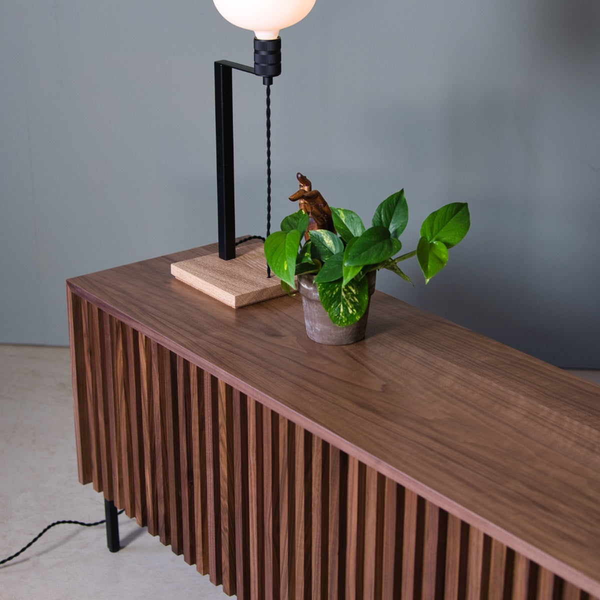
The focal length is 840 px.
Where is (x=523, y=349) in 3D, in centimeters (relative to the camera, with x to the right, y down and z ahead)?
(84, 19, 316)

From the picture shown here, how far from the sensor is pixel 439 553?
1.28 meters

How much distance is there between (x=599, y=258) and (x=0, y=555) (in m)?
2.16

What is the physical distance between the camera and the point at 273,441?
1526 millimetres

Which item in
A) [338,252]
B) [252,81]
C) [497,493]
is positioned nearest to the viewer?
[497,493]

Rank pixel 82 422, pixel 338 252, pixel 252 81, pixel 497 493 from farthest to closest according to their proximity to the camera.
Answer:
pixel 252 81 → pixel 82 422 → pixel 338 252 → pixel 497 493

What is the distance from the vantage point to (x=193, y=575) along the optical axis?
2.22 metres

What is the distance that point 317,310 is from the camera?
5.19 feet

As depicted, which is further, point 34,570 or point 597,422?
point 34,570

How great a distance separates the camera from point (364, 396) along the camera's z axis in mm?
1429

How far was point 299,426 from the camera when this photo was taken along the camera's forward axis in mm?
1435

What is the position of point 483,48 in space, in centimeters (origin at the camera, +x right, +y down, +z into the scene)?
(60, -83, 276)

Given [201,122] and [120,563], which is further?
[201,122]

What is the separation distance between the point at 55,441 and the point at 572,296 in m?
1.88

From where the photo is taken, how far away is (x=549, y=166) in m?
2.87

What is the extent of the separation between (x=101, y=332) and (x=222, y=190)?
0.43 m

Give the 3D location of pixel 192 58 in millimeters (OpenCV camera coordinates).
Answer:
(-369, -829, 2885)

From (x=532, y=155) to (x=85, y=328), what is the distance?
5.45 ft

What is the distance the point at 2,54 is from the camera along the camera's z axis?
297 cm

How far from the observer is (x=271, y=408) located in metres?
1.46

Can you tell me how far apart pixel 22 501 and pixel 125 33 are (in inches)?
62.1

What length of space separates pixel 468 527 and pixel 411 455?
13 centimetres
